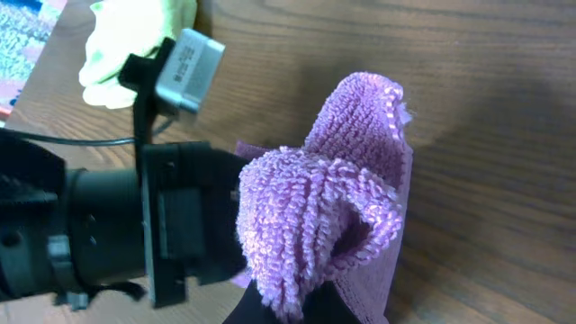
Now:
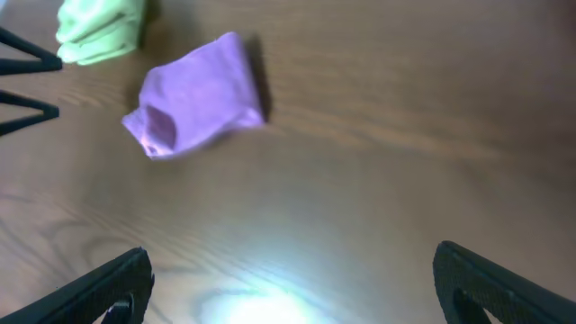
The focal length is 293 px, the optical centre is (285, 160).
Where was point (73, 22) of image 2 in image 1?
[99, 56]
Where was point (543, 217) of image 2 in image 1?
out of view
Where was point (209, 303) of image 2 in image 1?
out of view
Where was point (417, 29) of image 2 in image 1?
out of view
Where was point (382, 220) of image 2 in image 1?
out of view
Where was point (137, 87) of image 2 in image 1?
hidden
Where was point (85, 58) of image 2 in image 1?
[113, 103]
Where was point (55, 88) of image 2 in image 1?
[82, 134]
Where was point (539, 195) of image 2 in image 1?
out of view
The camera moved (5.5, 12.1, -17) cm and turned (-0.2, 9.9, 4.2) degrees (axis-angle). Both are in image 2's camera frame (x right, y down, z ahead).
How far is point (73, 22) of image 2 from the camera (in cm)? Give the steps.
In image 1: (99, 56)
Lens distortion: small
Without the rotation = (99, 56) rotated by (0.2, -9.9, -4.2) degrees = (9, 58)
Disparity in x = 9 − 73 = -64 px
Pixels from centre = 9 − 285 = -276 px
Depth = (focal length × move right − pixels from centre × move ahead) ÷ disparity = (293 × 5.5 − (-276) × (-17)) ÷ (-64) = (1611.5 − 4692) ÷ (-64) = -3080.5 ÷ (-64) = 48.1 cm
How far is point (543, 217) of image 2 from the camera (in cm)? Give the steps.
In image 1: out of view, so can't triangulate
Estimated depth ≈ 24.4 cm
